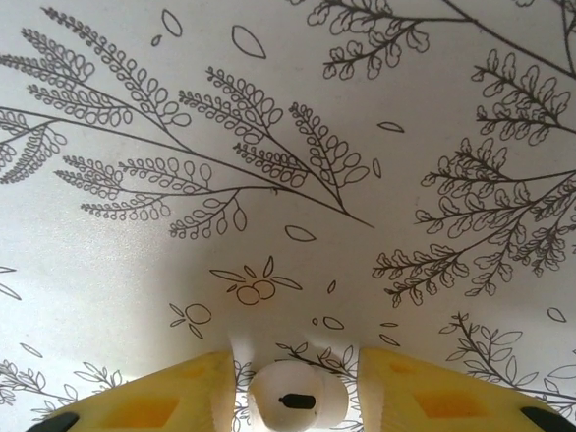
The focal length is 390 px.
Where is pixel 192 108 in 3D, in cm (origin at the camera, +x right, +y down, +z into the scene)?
(-1.7, -2.0, 7.0)

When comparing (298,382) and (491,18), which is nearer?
(491,18)

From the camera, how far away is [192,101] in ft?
0.23

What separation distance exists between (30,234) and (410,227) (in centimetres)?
7.9

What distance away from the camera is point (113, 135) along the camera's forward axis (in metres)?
0.07

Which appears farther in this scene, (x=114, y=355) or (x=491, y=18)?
(x=114, y=355)

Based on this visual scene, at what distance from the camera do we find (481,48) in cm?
6.5

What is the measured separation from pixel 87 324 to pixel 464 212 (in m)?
0.09

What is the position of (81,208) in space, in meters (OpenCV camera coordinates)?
(-0.042, -0.002, 0.078)

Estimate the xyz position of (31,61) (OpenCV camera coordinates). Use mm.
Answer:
(-45, -27, 68)

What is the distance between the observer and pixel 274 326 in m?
0.09

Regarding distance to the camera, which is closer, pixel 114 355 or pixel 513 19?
pixel 513 19

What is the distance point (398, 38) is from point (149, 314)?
0.250ft

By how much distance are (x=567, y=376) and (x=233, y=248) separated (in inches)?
3.39

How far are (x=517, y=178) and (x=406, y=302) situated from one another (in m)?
0.03

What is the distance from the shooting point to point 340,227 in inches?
3.07

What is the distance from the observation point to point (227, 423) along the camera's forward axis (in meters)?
0.08

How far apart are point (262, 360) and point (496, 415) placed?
0.05 metres

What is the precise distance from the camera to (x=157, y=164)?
75 millimetres

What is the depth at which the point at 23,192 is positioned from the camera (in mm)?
78

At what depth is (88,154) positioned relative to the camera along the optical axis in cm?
7.4
